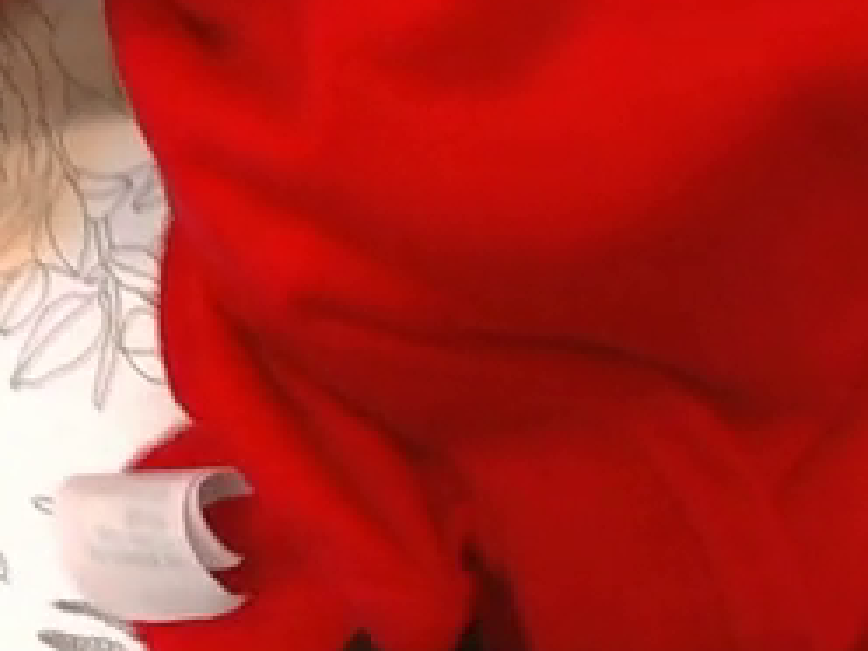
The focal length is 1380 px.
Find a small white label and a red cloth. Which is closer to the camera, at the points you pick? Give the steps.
Small white label: at (141, 554), depth ~ 17.0 cm
Red cloth: at (687, 47), depth ~ 13.0 cm
Compare the depths: 13.0 < 17.0
Closer: red cloth
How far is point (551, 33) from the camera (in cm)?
13.4
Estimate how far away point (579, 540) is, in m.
0.15
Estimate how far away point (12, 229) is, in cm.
18.1
